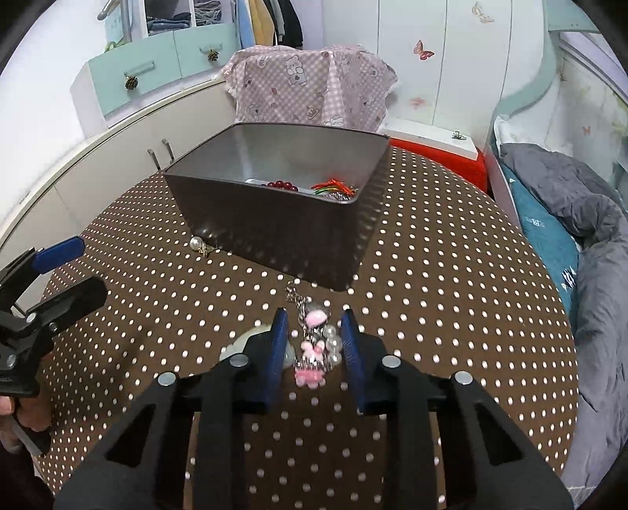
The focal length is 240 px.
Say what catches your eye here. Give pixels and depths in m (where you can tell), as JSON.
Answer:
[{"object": "dark box", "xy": [274, 220], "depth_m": 0.127}, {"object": "pink charm chain", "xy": [311, 348]}, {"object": "dotted tablecloth", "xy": [431, 314], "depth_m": 0.135}]

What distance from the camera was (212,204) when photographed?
0.142 meters

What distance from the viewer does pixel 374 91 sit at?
3.266 feet

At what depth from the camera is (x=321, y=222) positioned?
11.4cm

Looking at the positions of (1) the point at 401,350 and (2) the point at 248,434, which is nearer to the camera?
(2) the point at 248,434

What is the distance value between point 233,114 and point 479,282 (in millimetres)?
1107

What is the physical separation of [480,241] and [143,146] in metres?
0.893

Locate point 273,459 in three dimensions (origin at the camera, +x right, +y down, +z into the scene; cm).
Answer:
(-1.9, 10.0, 8.6)

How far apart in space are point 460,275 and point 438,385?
0.112 meters

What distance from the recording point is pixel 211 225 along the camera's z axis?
161 mm

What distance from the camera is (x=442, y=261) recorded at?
161 millimetres

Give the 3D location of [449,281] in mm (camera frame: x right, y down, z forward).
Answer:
(95, 18, 149)

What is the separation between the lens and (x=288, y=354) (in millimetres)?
122

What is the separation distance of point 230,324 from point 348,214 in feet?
0.316

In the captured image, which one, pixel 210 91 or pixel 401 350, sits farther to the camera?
pixel 210 91

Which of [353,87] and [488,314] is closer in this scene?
[488,314]

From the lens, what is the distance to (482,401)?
1.91 inches

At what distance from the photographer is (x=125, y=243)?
0.647 ft
